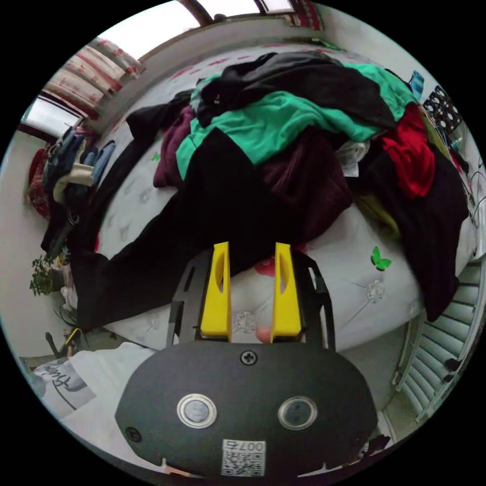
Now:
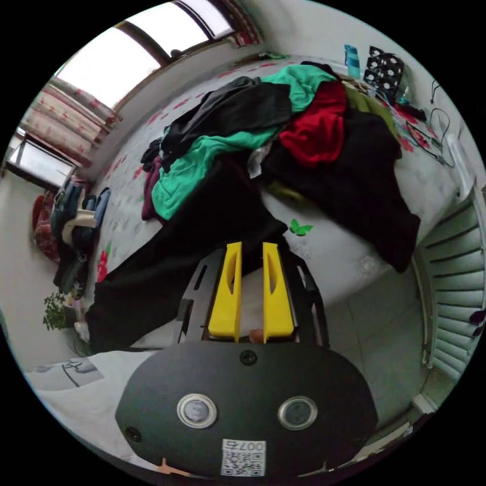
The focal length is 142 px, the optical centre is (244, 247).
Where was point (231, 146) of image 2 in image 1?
[327, 123]
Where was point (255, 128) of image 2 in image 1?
[355, 116]
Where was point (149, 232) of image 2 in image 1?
[161, 203]
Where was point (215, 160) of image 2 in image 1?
[305, 133]
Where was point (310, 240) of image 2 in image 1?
[385, 277]
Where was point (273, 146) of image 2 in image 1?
[371, 148]
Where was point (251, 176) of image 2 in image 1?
[345, 173]
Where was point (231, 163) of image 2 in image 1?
[327, 147]
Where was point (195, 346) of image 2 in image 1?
on the gripper
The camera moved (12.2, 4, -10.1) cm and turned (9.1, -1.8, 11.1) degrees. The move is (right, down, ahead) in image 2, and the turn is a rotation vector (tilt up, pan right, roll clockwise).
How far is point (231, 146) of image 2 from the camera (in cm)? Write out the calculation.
Same point in image 1: (327, 123)
Lens distortion: too large to triangulate
Depth by eye ≈ 26.8 cm
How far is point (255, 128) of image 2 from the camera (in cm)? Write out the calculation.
Same point in image 1: (355, 116)
Lens distortion: too large to triangulate
Depth by eye ≈ 25.6 cm
